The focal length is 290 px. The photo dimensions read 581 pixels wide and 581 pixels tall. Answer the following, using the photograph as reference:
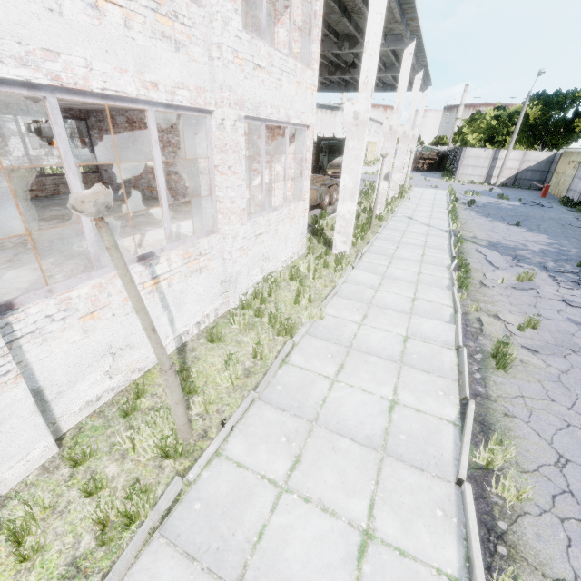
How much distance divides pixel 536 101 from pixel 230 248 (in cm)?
4059

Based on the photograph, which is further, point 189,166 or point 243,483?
point 189,166

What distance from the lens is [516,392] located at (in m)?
5.05

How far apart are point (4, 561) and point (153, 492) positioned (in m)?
1.32

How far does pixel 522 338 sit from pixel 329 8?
43.7 feet

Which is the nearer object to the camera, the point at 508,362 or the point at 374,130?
the point at 508,362

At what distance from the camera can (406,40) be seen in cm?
1261

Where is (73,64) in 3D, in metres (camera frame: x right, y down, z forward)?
(-2.32, -2.41, 3.11)

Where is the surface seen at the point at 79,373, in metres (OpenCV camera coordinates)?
(-2.90, 1.14, 3.99)

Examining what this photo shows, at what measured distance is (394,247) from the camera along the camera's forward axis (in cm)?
1182

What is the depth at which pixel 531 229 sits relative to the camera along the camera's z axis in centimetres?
1564

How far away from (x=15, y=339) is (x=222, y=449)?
275cm

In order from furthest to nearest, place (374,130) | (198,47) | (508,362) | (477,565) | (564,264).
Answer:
(374,130) > (564,264) > (508,362) > (198,47) > (477,565)

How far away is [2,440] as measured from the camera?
3162 millimetres

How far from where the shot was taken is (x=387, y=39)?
13.2 metres

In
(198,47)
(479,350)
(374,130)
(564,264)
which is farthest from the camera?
(374,130)

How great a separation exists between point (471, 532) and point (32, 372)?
5234mm

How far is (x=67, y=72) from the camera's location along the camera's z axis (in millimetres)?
3078

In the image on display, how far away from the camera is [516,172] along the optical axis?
106 ft

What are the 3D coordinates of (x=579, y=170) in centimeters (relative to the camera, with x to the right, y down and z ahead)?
(2423, -1008, 2434)

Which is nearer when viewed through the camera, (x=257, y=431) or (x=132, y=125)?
(x=257, y=431)

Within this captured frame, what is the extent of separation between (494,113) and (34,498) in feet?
147

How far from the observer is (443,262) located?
10.5 meters
